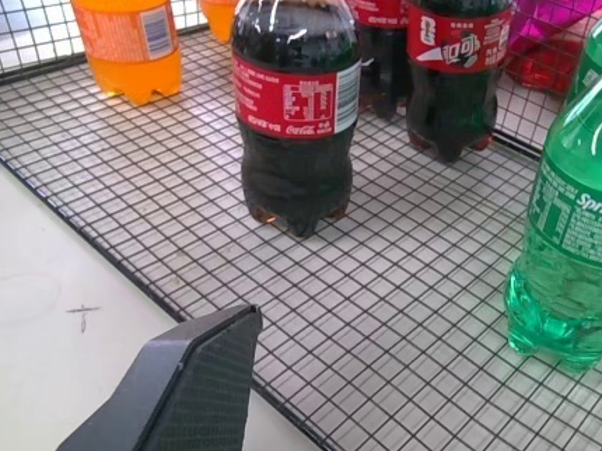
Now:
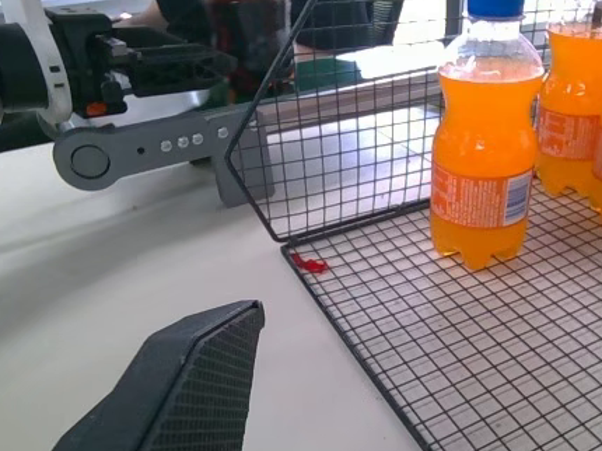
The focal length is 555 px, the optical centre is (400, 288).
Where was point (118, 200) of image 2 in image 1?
out of view
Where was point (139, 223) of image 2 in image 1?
out of view
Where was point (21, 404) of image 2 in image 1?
out of view
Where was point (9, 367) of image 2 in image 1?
out of view
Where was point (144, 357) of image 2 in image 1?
on the gripper
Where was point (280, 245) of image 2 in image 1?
out of view
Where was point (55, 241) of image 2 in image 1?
out of view
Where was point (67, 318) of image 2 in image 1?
out of view
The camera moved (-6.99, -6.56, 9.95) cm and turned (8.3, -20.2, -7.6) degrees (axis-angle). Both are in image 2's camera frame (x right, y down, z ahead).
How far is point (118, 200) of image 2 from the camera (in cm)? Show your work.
Same point in image 1: out of view, so can't triangulate
Depth ≈ 44.3 cm
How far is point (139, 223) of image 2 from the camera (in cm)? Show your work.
Same point in image 1: out of view, so can't triangulate
Depth ≈ 41.2 cm
